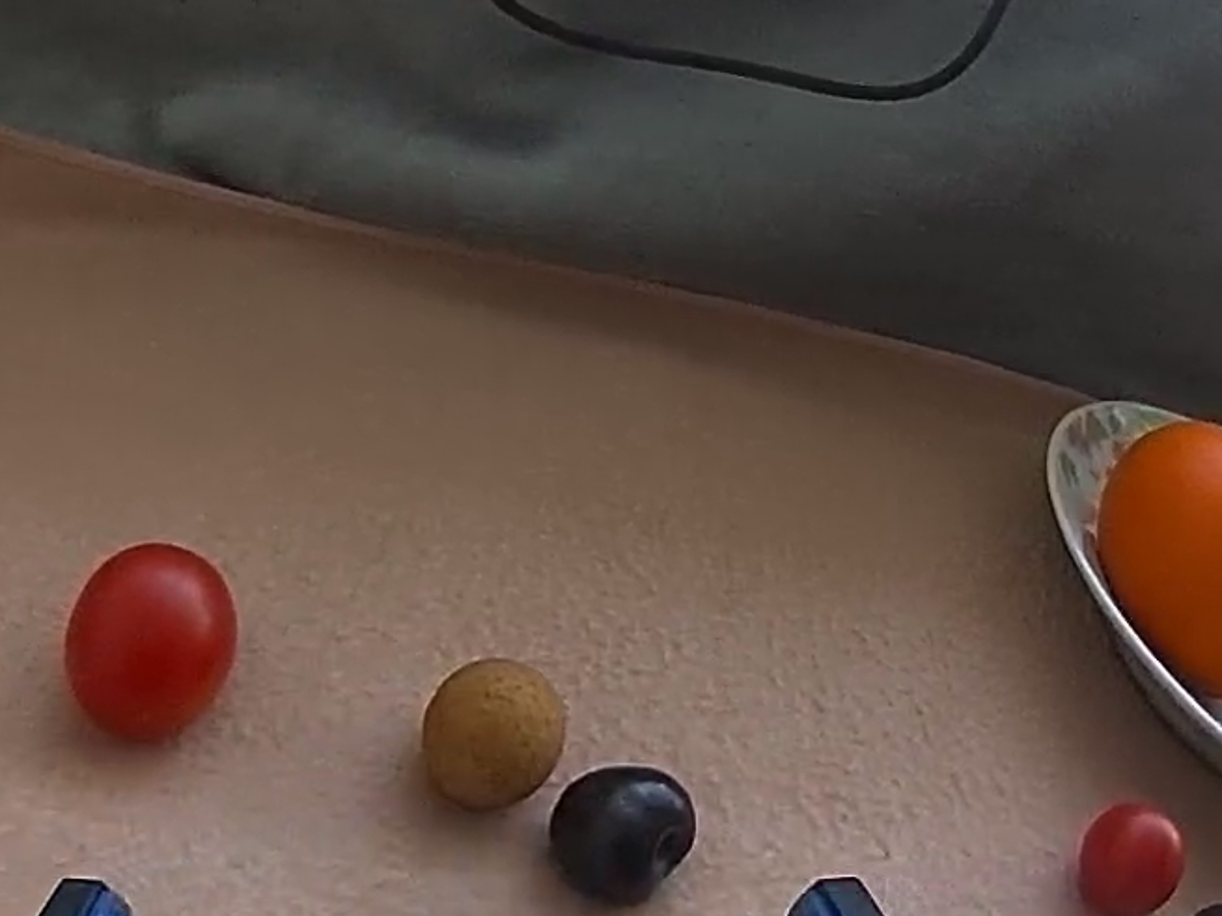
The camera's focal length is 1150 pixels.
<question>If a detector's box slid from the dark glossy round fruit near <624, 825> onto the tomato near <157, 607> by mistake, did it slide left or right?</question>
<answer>left</answer>
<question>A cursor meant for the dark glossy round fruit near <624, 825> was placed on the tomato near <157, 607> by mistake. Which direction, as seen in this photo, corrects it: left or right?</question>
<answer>right</answer>
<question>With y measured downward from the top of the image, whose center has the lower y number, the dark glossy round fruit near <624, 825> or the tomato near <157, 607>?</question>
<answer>the tomato</answer>
